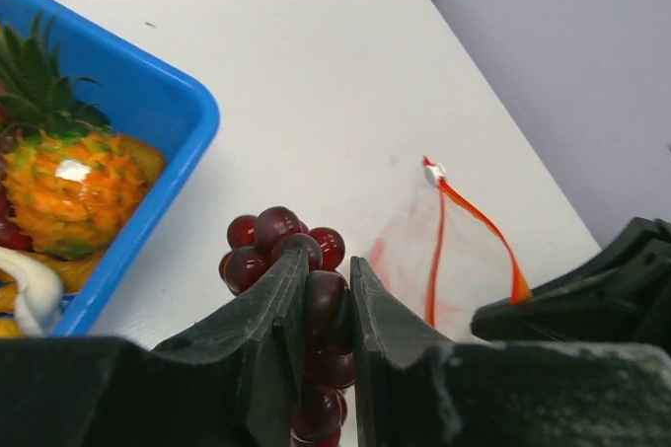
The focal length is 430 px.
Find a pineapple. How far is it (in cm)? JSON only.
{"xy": [76, 183], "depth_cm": 31.6}
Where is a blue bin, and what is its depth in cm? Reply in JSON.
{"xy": [157, 104], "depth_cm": 38.8}
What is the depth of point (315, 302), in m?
0.13
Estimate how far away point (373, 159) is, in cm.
60.6
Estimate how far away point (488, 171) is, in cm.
70.8
